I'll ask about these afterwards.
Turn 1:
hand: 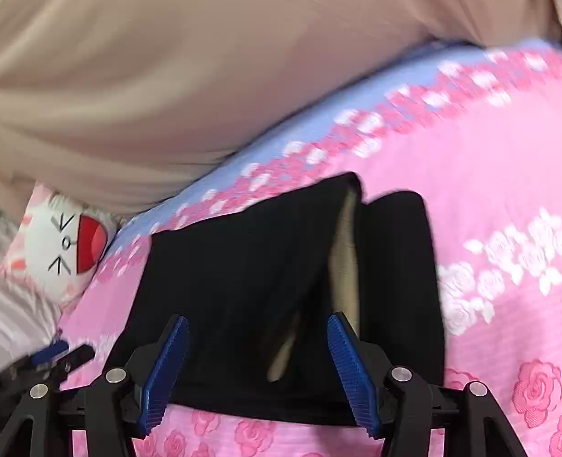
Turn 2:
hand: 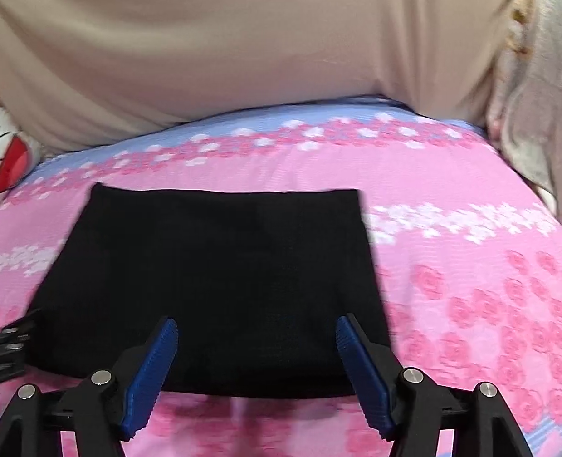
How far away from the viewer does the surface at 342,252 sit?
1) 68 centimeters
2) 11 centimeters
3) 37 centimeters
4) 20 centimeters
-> 4
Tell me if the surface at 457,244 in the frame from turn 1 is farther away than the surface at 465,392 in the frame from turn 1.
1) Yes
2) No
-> 1
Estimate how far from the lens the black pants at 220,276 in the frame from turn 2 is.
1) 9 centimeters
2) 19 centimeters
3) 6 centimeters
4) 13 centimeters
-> 2
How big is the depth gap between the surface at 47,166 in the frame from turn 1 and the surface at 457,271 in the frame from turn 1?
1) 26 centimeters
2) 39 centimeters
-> 2
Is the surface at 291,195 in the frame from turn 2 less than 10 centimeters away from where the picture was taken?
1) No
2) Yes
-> 1
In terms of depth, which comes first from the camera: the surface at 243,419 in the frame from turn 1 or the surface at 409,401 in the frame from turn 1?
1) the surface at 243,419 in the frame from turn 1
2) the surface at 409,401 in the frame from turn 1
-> 2
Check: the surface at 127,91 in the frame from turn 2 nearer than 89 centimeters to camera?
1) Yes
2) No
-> 1
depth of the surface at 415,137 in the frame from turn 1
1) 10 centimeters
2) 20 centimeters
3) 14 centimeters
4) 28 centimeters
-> 4
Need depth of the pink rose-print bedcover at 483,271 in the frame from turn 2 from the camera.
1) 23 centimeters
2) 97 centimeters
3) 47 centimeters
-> 1
